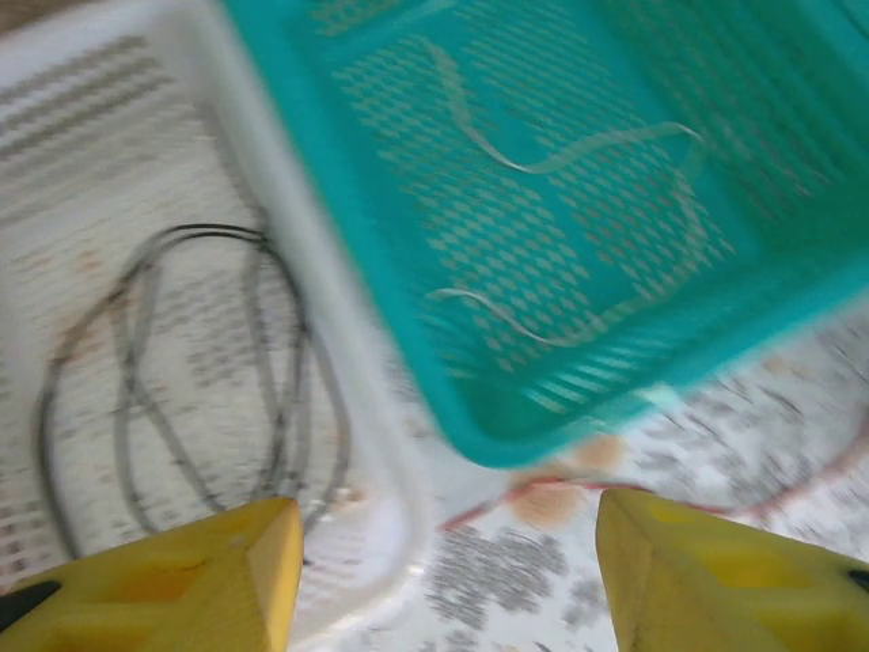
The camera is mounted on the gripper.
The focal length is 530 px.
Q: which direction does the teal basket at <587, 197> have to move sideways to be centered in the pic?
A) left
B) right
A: A) left
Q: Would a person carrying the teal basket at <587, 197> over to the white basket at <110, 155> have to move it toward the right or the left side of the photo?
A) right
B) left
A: B) left
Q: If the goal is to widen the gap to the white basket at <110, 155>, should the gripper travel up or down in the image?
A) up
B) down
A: B) down
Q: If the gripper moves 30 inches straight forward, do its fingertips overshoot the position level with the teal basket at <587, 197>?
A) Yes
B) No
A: A) Yes
